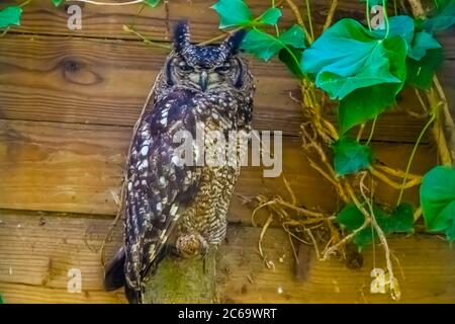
The owl seen at (160, 158) has a depth from the camera of 184 cm.
The distance from the camera to the green leaf seen at (348, 60) is 165 cm.
Of pixel (142, 125) and pixel (335, 92), the camera is closer to pixel (335, 92).
Pixel (49, 101) is at a depth of 193 cm.
The estimated depth of pixel (182, 278) from the camera is 192 cm.
The direct distance between pixel (182, 278) and the owl seen at (160, 158) works out to 21 cm.
